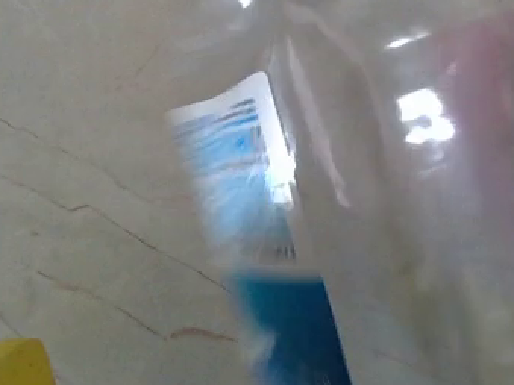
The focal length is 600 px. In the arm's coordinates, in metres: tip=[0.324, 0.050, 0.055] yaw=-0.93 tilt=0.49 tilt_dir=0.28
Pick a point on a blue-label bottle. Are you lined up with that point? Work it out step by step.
Blue-label bottle: pixel (389, 235)
Going straight down, the gripper lands at: (343, 371)
Gap right in the picture ≈ 0.019 m
Gap up in the picture ≈ 0.015 m
Picture right, in the arm's axes = (cos(yaw), sin(yaw)) = (cos(-0.93), sin(-0.93)) = (0.598, -0.802)
Picture up, in the arm's axes = (-sin(yaw), cos(yaw)) = (0.802, 0.598)
Move = gap right * picture right + gap up * picture up = 0.019 * (0.598, -0.802) + 0.015 * (0.802, 0.598) = (0.023, -0.006) m
Target = tip + move = (0.324, 0.050) + (0.023, -0.006) = (0.347, 0.044) m
Length of the move = sqrt(0.023^2 + (-0.006)^2) = 0.024 m
Lined up (within 0.02 m)? 0.024 >= 0.02, so no
